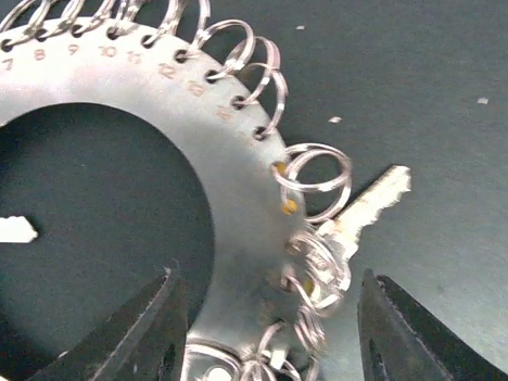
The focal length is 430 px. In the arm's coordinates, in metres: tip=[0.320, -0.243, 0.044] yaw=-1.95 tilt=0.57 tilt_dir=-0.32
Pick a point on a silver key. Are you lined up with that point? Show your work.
Silver key: pixel (339, 232)
Spot straight below the gripper: (276, 275)
Error right in the picture ≈ 0.019 m
Error up in the picture ≈ 0.012 m
Picture right, in the arm's axes = (cos(yaw), sin(yaw)) = (cos(-1.95), sin(-1.95)) = (-0.370, -0.929)
Picture up, in the arm's axes = (-sin(yaw), cos(yaw)) = (0.929, -0.370)
Move = error right × picture right + error up × picture up = 0.019 × (-0.370, -0.929) + 0.012 × (0.929, -0.370) = (0.004, -0.022) m
New position = tip + move = (0.320, -0.243) + (0.004, -0.022) = (0.324, -0.265) m
Distance to move = √(0.004² + (-0.022)²) = 0.022 m
Lined up (within 0.02 m)? 0.022 ≥ 0.02, so no
